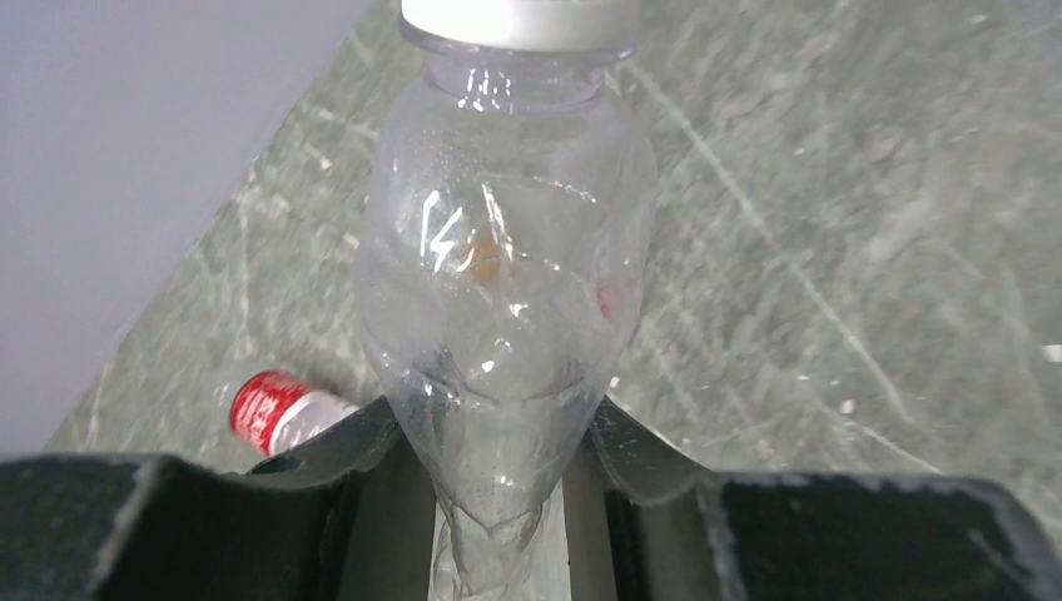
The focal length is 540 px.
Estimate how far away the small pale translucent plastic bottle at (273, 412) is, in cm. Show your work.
Actual size ~ 5.9 cm
Edges: (256, 449), (292, 376)
Apparent size = sqrt((292 - 256)**2 + (449 - 376)**2) = 81 px
Depth = focal length * actual size / apparent size = 540 * 5.9 / 81 = 39.3 cm
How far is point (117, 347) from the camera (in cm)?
57.8
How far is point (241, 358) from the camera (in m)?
0.507
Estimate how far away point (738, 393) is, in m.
0.344
